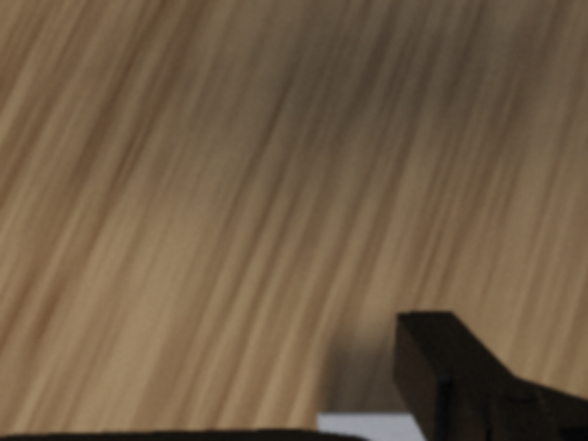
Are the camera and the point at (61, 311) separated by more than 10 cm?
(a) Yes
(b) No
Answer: a
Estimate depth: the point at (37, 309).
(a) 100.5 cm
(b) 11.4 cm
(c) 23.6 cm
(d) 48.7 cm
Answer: c
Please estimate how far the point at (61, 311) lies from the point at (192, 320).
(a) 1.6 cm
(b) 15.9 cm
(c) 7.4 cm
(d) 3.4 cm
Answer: d
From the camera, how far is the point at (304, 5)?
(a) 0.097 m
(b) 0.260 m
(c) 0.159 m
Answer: b
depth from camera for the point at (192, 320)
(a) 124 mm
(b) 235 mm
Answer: b
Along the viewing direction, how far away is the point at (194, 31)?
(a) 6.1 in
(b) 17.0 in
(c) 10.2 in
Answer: c
